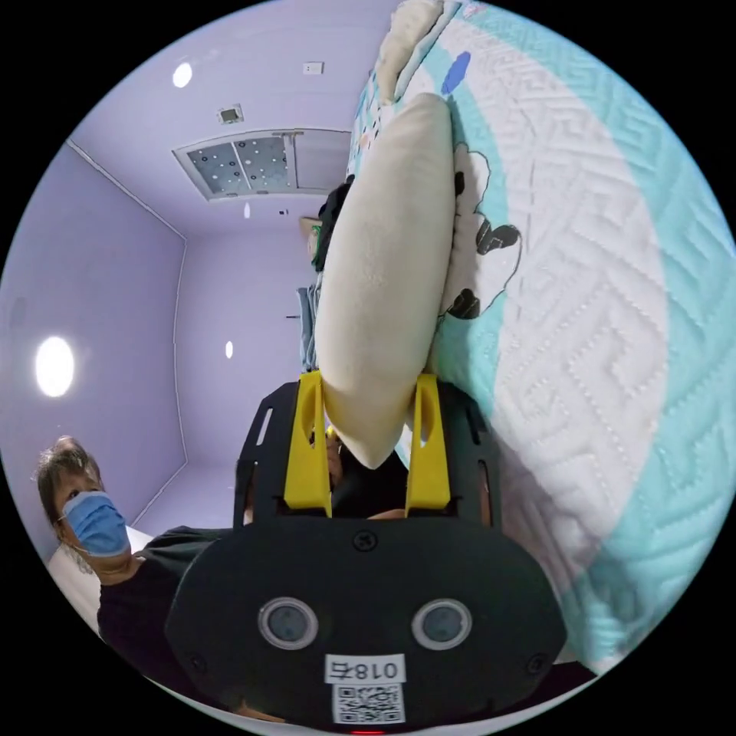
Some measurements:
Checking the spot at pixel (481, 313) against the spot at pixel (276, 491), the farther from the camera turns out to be the spot at pixel (481, 313).
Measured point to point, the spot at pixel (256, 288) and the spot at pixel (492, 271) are 297 centimeters apart.
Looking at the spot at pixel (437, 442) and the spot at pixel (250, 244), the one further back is the spot at pixel (250, 244).
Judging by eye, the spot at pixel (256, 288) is 241 centimeters from the camera.
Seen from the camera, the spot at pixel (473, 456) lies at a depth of 7 centimeters.
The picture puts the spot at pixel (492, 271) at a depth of 8 centimeters.
